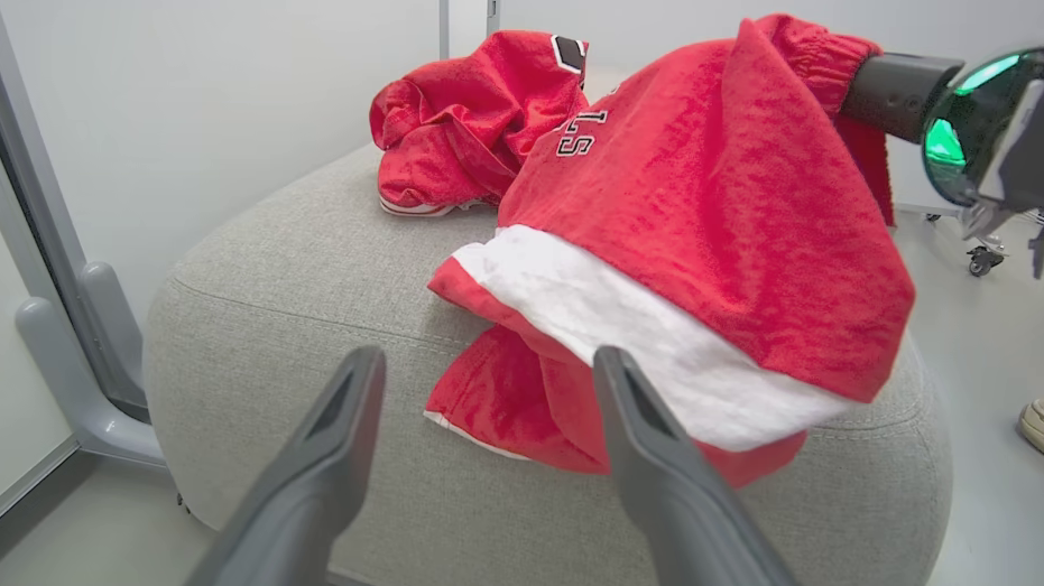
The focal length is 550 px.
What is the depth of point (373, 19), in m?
1.041
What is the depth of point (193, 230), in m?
0.715
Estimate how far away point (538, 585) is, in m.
0.348
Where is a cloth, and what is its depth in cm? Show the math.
Position in the image: (459, 118)
Endpoints: (473, 52), (494, 204)
Apparent size = sqrt((494 - 473)**2 + (204 - 52)**2) = 153 px
Actual size ~ 10.2 cm
Distance from the camera = focal length * actual size / apparent size = 550 * 10.2 / 153 = 36.7 cm
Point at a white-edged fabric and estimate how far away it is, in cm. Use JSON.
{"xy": [738, 403], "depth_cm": 16.7}
